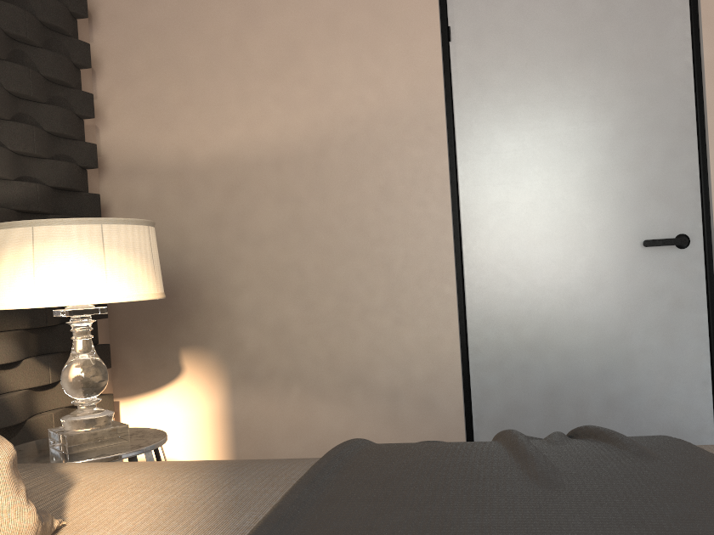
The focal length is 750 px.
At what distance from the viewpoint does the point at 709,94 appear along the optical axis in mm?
2733

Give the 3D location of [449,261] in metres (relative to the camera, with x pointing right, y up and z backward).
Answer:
(0.37, 0.03, -2.95)

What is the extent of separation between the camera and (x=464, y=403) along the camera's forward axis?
2.98m

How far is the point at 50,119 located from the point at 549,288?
197cm

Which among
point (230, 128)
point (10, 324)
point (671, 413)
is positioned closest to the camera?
point (10, 324)

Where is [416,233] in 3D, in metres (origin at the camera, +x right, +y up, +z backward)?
(0.24, 0.13, -2.98)

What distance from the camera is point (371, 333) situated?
3025 mm

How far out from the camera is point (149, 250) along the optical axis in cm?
218

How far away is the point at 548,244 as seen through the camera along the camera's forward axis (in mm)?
2921

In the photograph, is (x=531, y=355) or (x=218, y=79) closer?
(x=531, y=355)

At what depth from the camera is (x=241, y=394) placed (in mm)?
3145

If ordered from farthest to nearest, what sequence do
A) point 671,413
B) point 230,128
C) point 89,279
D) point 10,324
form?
point 230,128, point 671,413, point 10,324, point 89,279

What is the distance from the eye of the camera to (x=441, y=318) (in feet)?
9.72

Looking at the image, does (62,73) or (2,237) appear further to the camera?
(62,73)

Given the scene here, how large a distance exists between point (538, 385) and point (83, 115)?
6.82 ft

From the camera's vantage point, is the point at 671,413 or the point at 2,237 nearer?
the point at 2,237

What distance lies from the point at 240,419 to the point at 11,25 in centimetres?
166

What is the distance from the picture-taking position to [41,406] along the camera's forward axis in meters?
2.71

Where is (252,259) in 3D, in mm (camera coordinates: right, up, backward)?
(-426, 33, -3131)

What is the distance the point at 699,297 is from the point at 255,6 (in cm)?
213

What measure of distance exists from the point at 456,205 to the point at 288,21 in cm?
101

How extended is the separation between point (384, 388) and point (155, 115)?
1483 millimetres

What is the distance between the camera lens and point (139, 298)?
2.11 meters
